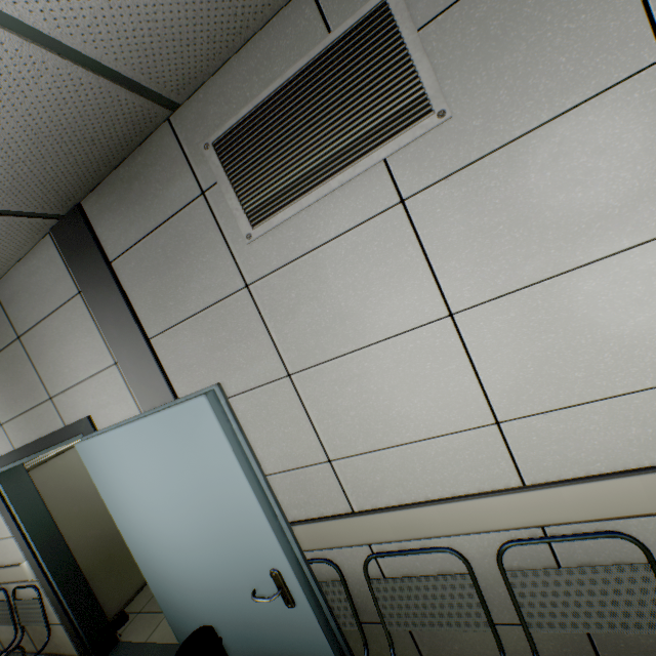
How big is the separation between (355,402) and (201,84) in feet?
5.15

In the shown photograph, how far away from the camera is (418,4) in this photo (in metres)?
1.12

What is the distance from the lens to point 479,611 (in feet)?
4.79

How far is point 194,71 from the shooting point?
4.42 ft

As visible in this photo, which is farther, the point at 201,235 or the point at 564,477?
the point at 201,235

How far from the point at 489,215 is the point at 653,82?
54 centimetres

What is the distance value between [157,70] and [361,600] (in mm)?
2691

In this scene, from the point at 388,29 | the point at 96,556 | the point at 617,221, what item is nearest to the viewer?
the point at 617,221

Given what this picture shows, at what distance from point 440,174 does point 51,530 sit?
4397 mm

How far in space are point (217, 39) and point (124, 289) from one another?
133cm

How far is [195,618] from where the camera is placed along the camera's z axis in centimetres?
217

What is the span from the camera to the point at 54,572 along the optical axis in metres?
3.05

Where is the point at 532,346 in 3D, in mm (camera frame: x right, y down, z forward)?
(771, 72, 1237)

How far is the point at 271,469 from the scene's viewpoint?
1.82m

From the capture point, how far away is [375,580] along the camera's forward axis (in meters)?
1.66

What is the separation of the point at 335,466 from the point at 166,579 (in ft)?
5.17

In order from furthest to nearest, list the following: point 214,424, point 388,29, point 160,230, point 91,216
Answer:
point 91,216, point 160,230, point 214,424, point 388,29

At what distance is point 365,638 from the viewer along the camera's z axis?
5.58ft

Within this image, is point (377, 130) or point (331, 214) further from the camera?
point (331, 214)

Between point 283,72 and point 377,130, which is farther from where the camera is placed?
point 283,72

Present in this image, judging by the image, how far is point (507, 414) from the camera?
1.32m

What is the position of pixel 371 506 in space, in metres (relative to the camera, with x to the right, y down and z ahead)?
(0.22, 0.90, 1.65)

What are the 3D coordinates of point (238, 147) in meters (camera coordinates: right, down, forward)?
(-0.39, -0.80, 1.44)
